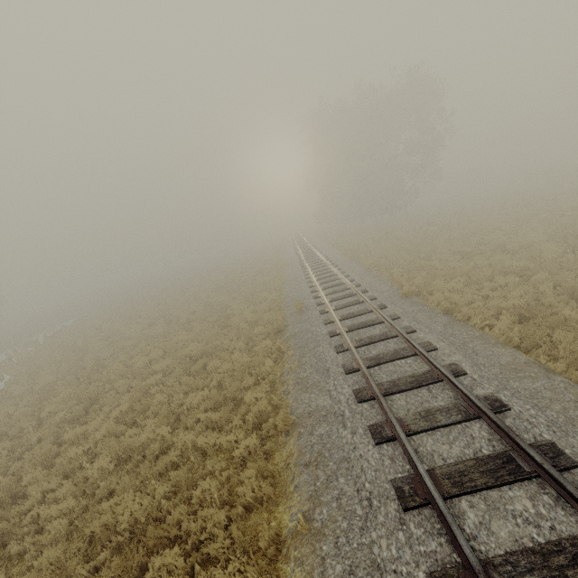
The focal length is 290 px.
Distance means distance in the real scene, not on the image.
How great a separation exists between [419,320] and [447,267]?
556 cm

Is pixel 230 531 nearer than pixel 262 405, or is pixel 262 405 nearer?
pixel 230 531

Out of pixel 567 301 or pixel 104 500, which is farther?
pixel 567 301

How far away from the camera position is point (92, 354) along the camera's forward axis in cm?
1684

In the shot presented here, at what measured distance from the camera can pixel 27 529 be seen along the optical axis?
6.25 metres

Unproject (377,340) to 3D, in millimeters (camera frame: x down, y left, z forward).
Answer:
(1579, -2705, 8789)

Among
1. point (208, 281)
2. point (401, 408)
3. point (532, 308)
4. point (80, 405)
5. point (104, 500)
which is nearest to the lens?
point (401, 408)

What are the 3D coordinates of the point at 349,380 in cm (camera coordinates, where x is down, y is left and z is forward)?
(234, -155, 736)

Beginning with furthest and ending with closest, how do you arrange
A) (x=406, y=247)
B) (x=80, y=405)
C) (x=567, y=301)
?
(x=406, y=247)
(x=80, y=405)
(x=567, y=301)

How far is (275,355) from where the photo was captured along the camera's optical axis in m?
10.8

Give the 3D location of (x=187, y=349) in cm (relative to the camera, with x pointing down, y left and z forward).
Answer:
(285, 483, 1373)

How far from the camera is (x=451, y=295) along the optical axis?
1110cm

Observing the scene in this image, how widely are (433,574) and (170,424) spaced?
701cm

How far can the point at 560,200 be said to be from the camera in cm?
2155

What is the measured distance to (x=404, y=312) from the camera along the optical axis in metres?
10.5

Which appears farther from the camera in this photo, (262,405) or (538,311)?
(538,311)
